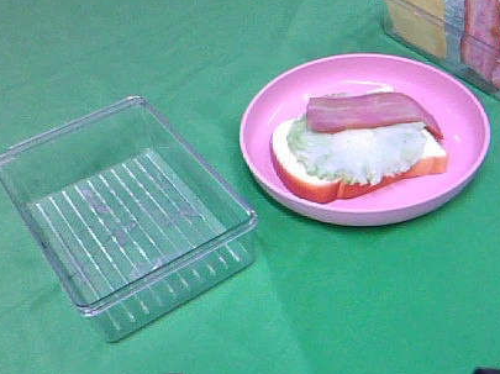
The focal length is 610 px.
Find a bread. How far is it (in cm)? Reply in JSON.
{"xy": [317, 189], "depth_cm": 48.7}
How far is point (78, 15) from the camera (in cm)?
72.2
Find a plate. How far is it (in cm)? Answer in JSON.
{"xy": [356, 72], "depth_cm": 58.5}
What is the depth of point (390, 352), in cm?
40.8
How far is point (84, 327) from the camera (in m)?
0.431
